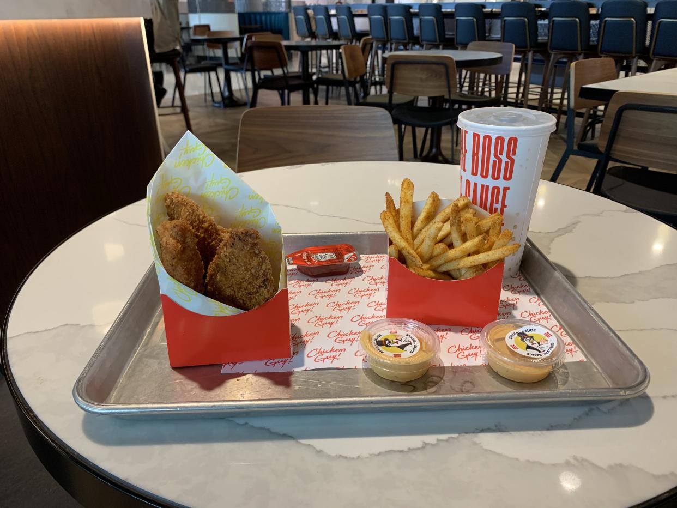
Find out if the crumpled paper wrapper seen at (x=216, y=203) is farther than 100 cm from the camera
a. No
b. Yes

a

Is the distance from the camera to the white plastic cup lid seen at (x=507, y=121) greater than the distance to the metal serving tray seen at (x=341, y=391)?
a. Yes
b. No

a

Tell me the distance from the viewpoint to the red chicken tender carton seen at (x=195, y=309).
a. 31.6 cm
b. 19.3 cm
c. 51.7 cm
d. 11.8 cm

c

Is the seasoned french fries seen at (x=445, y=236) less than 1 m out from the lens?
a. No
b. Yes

b

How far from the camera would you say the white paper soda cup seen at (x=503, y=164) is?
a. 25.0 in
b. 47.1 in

a

